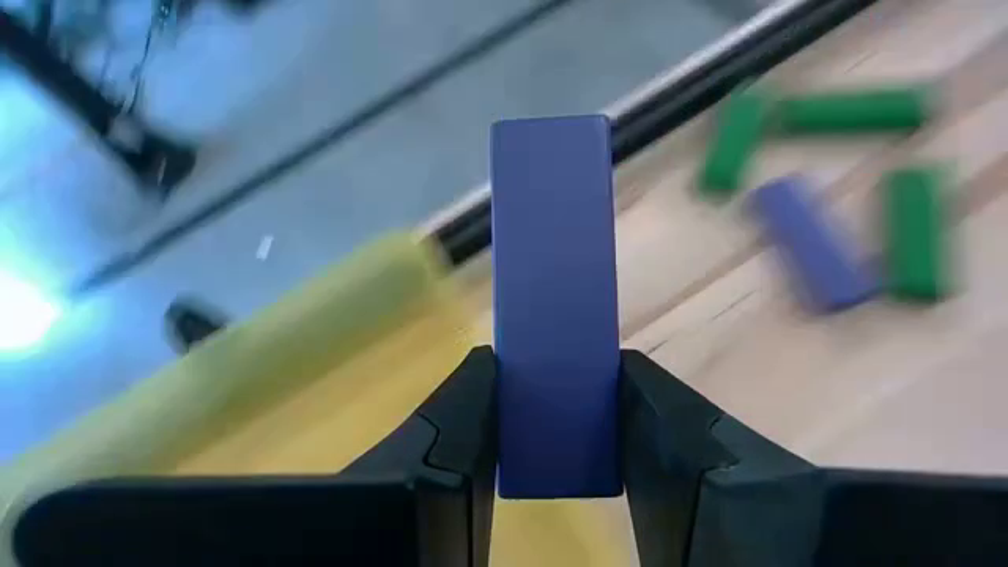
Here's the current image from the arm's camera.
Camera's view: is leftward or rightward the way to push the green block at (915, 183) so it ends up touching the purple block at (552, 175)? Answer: Leftward
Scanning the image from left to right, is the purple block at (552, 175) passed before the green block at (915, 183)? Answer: Yes
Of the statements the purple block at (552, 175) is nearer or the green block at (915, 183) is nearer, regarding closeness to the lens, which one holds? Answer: The purple block is nearer
